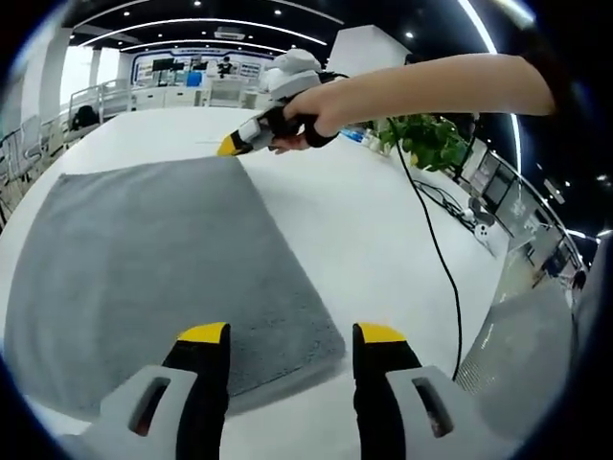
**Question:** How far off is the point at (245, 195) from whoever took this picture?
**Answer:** It's about 274 millimetres away.

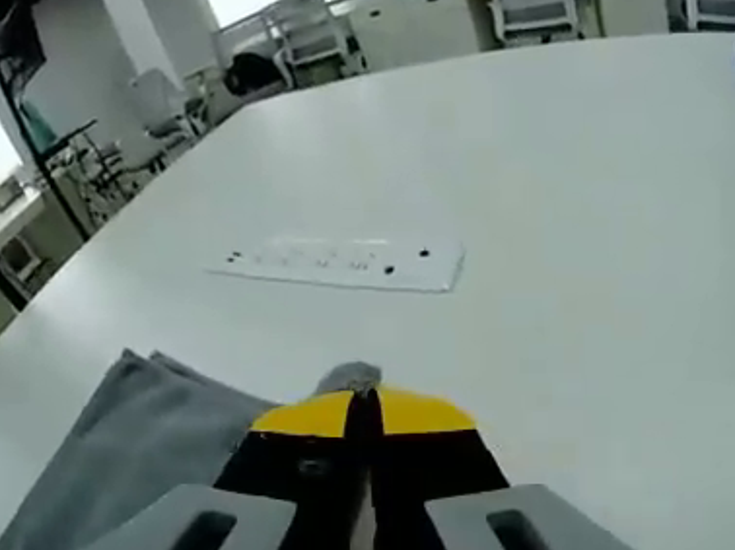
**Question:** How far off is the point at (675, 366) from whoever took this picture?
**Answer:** It's about 200 millimetres away.

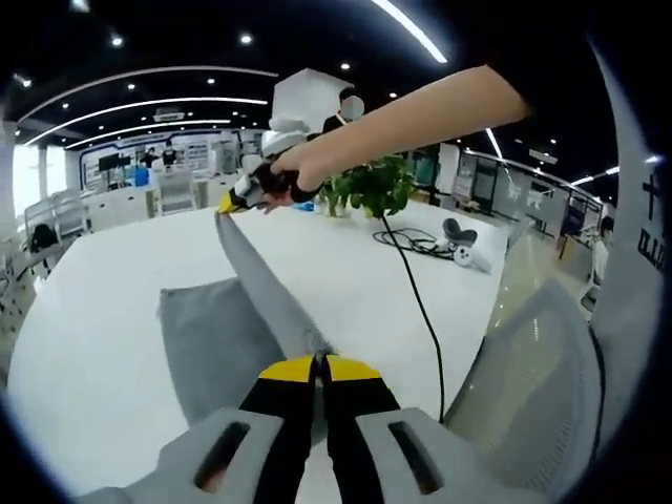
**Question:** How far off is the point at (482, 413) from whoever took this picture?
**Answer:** It's about 185 millimetres away.

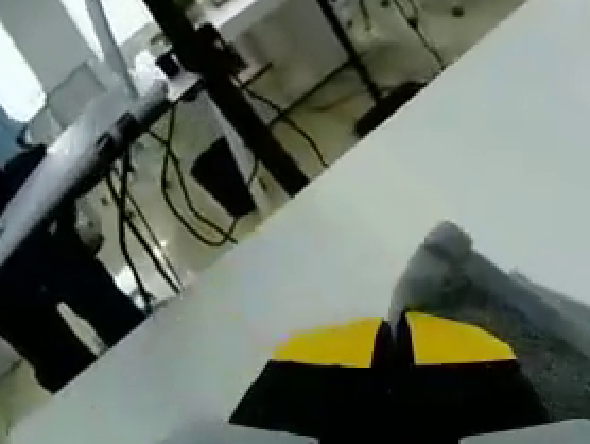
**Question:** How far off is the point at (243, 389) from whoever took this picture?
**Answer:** It's about 244 millimetres away.

